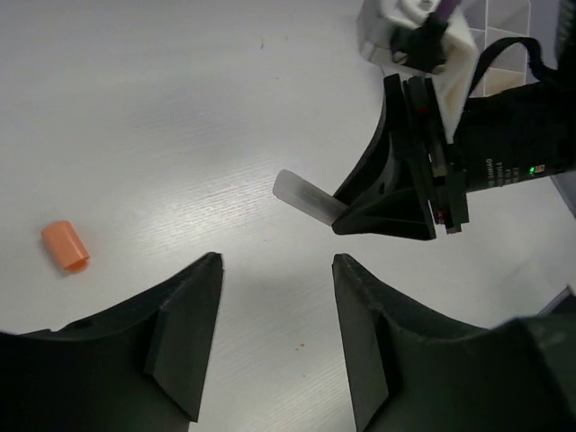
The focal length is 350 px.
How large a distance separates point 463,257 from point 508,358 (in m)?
0.51

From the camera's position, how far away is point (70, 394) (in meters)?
0.06

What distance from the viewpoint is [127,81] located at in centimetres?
37.8

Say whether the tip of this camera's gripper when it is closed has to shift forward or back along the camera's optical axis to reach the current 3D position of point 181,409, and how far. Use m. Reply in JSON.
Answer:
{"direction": "back", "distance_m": 0.052}

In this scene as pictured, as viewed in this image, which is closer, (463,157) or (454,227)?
(463,157)

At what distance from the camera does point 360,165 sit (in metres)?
0.27

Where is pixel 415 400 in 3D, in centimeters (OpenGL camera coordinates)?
(2.2, -3.1, -6.1)

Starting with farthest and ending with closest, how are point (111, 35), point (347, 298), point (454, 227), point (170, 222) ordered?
point (111, 35) → point (170, 222) → point (454, 227) → point (347, 298)

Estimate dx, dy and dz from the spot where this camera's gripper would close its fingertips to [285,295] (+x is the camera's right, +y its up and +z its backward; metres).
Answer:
(0.001, -0.063, -0.227)

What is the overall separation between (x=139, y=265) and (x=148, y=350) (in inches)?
10.84

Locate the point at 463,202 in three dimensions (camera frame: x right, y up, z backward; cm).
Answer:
(10.7, 1.1, -21.7)

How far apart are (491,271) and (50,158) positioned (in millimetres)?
567

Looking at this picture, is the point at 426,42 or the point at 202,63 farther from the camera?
the point at 202,63

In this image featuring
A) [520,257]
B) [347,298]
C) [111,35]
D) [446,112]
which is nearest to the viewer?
[347,298]

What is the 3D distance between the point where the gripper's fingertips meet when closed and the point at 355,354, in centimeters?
5.5

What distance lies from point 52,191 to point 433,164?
319 mm

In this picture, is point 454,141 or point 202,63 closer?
point 454,141

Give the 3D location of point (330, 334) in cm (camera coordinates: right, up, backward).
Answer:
(4.4, -12.3, -38.3)

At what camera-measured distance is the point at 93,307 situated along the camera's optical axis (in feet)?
0.99

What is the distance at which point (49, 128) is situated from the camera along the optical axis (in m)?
0.33

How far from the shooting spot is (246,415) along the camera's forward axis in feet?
1.06

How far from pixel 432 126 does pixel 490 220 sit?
16.81 inches

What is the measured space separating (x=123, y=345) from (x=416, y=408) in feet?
0.18

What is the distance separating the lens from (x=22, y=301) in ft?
0.93

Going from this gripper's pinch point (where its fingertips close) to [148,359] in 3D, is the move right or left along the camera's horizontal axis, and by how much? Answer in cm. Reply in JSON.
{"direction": "left", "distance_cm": 2.5}

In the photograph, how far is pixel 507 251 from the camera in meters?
0.54

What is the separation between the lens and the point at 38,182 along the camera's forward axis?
1.031ft
